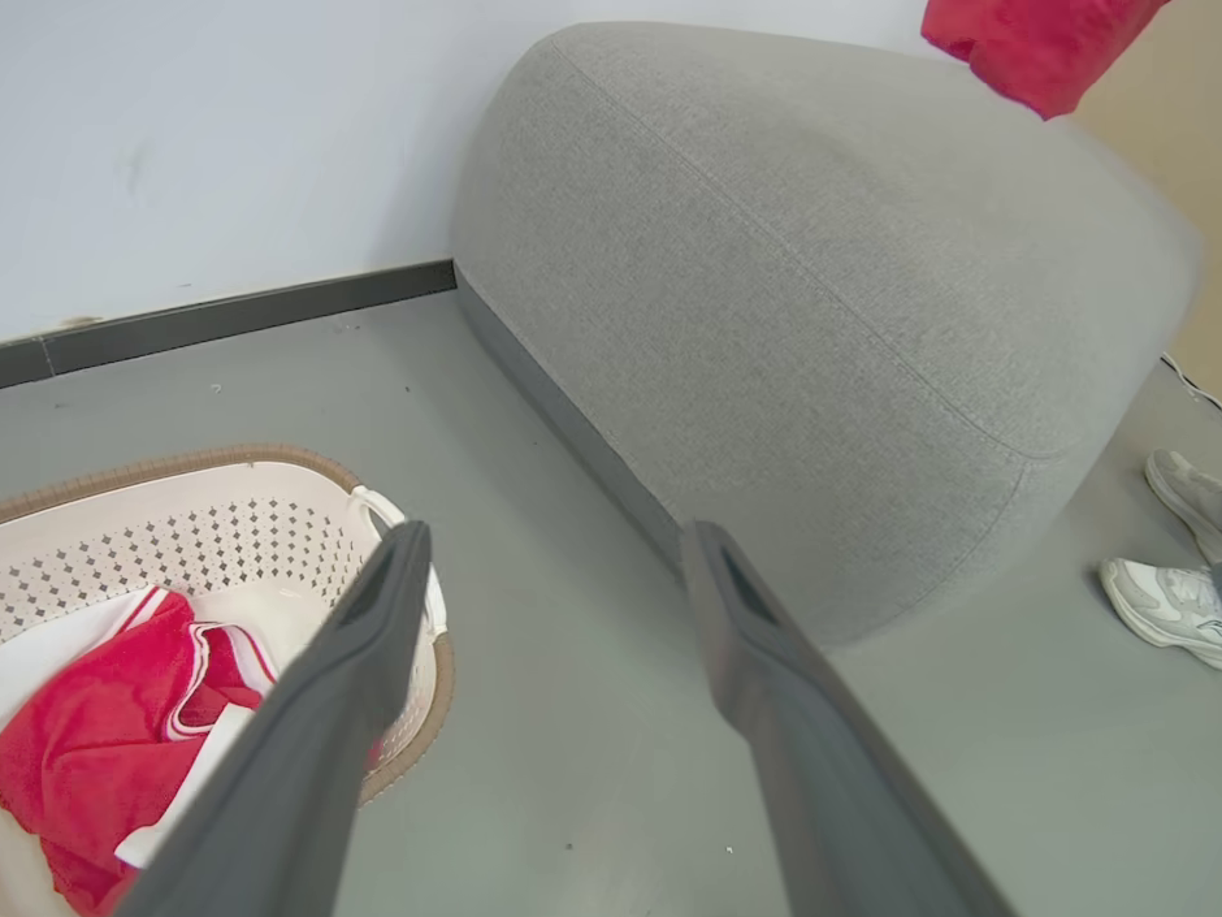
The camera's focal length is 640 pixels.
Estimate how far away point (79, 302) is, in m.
0.524
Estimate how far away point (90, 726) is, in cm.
37.6
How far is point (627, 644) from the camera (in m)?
0.588
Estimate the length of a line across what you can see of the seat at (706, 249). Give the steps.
Real span ~ 55.1 cm
Opposite edges: (481, 121), (1091, 468)
Span in the image = sqrt((1091 - 481)**2 + (468 - 121)**2) = 702 px
